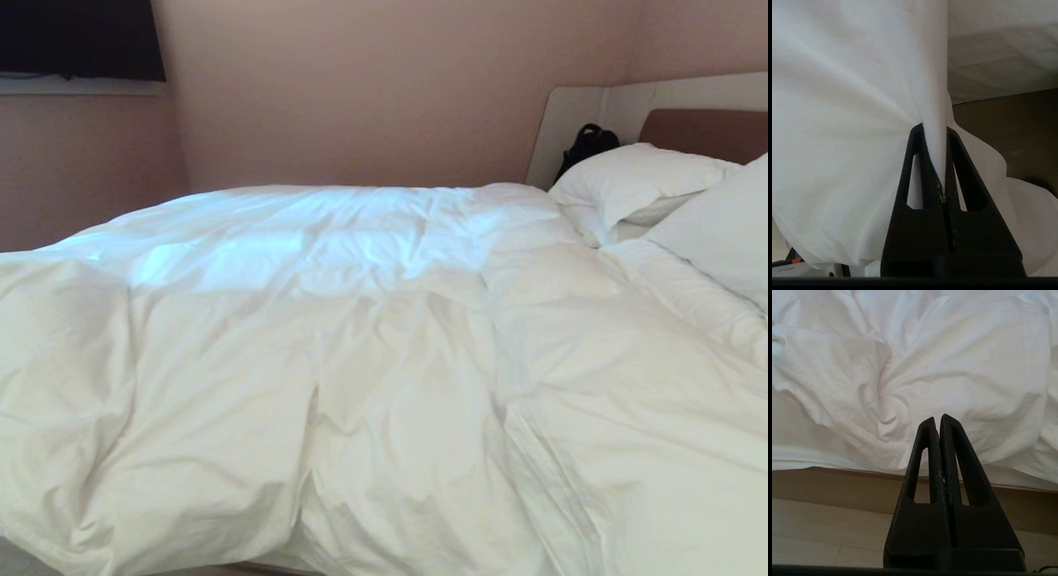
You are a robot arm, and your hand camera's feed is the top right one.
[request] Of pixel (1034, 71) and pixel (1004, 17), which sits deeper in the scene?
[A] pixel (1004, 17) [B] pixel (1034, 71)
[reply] [B] pixel (1034, 71)
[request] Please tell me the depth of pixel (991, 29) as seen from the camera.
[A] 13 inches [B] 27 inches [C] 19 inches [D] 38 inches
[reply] [A] 13 inches
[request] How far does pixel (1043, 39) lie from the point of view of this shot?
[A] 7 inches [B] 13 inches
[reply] [B] 13 inches
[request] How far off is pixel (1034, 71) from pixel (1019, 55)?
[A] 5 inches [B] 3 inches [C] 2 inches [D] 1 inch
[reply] [C] 2 inches
